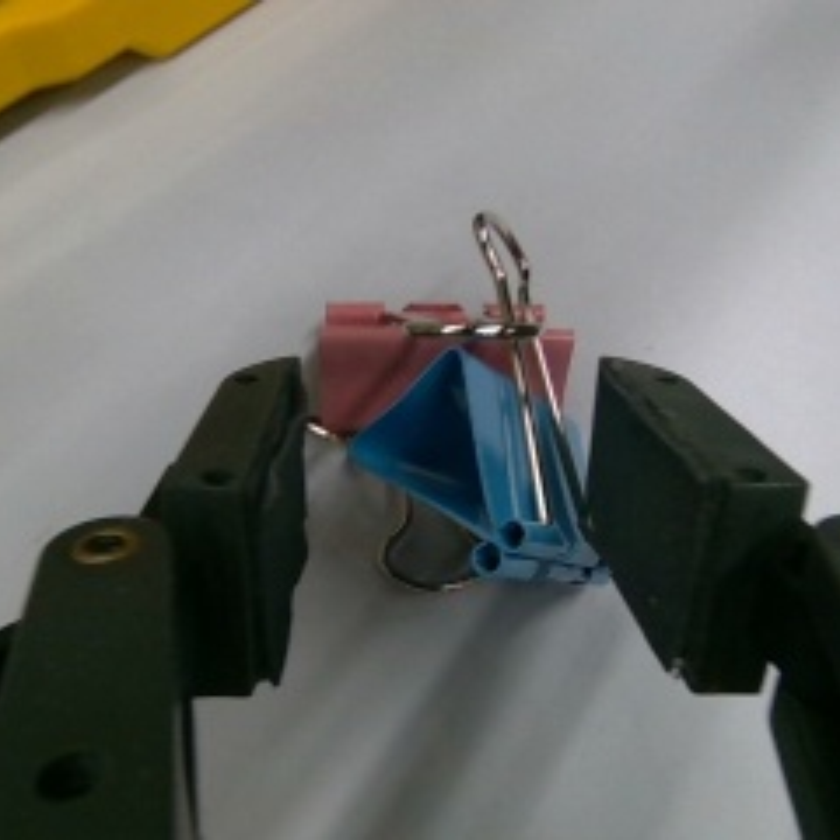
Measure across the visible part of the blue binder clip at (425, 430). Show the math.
True size ≈ 2.8 cm
Edge pixels: (351, 451), (553, 395)
Size in pixels = √((553 − 351)² + (451 − 395)²) = 210 px
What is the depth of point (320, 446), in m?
0.133
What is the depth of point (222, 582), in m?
0.076
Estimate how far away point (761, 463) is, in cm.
7.6
